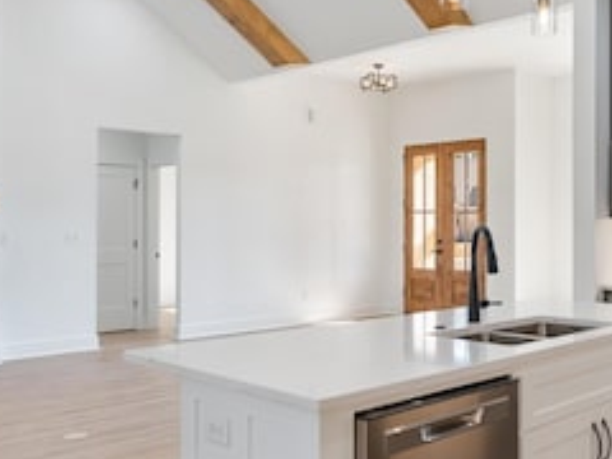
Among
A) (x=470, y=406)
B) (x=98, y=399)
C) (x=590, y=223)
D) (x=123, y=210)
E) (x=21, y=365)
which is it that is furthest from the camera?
(x=123, y=210)

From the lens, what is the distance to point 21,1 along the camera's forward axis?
7928mm

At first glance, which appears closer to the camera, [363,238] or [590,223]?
[590,223]

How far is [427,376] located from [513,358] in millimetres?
371

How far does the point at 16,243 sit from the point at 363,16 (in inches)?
154

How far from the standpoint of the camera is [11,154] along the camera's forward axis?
7.88m

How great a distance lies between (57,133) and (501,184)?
466 centimetres

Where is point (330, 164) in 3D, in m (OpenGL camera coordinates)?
(0.39, 0.84, -9.95)

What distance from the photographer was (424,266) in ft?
32.2

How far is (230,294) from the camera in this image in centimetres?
926

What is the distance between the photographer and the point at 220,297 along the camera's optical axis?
918 centimetres

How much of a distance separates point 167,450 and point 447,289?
5.47m

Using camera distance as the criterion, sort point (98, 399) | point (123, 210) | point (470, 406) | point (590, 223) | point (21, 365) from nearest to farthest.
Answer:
point (470, 406), point (590, 223), point (98, 399), point (21, 365), point (123, 210)

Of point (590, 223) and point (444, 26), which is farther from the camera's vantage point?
point (444, 26)

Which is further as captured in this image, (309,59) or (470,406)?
(309,59)

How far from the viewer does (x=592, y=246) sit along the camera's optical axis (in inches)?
179

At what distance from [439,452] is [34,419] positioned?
4169mm

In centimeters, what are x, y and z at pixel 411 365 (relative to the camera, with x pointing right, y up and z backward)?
(29, -36, -198)

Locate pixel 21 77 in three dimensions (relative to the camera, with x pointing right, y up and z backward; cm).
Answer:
(-256, 143, -793)

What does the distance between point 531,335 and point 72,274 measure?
245 inches

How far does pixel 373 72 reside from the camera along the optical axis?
8.96 meters

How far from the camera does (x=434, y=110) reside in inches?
377

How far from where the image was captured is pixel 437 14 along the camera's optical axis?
6316mm
